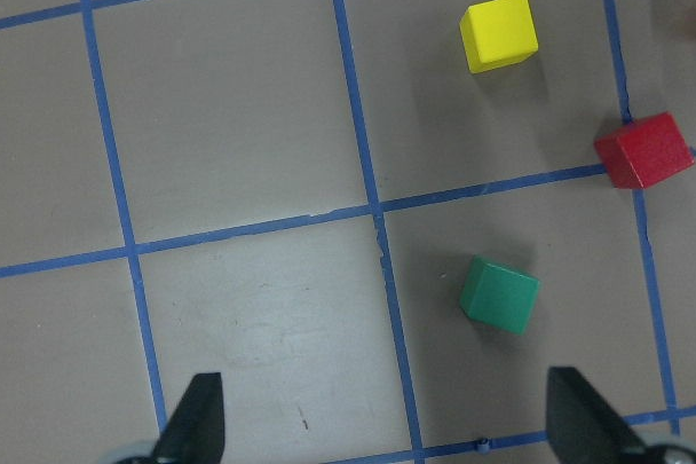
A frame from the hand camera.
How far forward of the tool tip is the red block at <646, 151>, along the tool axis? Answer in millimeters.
285 mm
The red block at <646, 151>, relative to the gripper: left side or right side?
right
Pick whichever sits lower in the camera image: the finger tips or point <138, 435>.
point <138, 435>
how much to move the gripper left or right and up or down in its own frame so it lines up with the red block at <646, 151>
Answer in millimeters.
237 mm right, then 58 mm up
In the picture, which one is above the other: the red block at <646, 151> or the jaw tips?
the red block at <646, 151>
